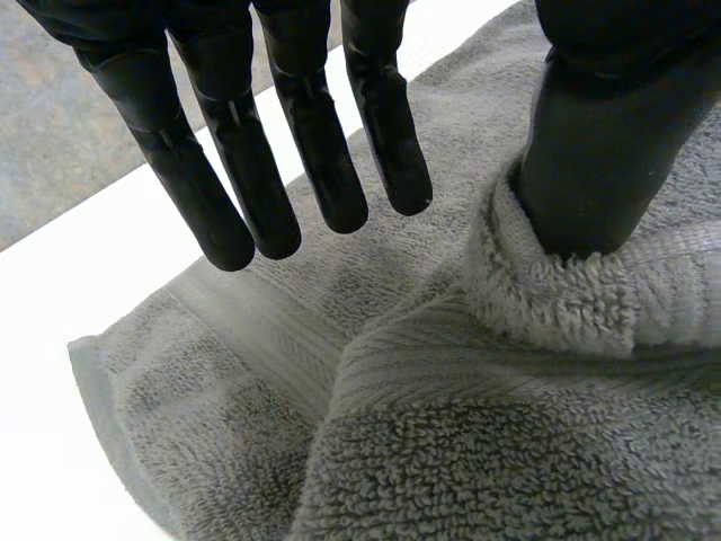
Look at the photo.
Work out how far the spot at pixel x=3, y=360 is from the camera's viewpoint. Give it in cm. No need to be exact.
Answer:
Roughly 33cm from the viewpoint.
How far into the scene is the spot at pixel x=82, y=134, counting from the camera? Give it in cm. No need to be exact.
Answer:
Depth: 56cm.
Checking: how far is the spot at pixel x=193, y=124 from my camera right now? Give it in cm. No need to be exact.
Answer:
It's about 61cm away.
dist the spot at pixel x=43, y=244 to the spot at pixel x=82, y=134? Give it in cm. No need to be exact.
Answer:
About 15cm, straight-line.
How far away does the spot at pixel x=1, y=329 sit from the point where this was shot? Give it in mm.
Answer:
359mm or so.
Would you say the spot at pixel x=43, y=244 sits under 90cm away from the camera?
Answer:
yes
